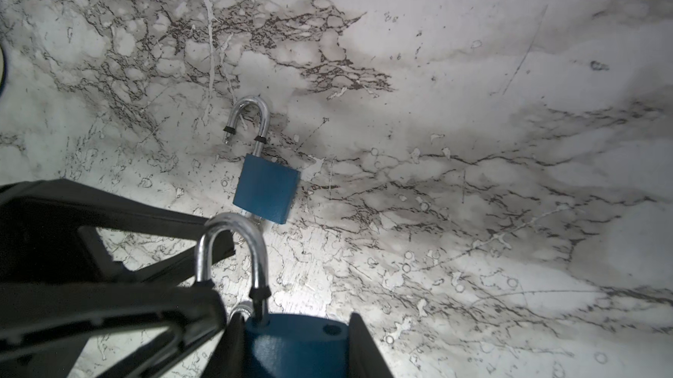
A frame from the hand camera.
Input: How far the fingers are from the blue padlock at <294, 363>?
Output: 14 mm
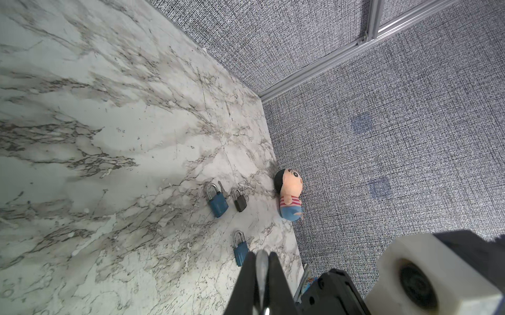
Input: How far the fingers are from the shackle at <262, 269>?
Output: 17 mm
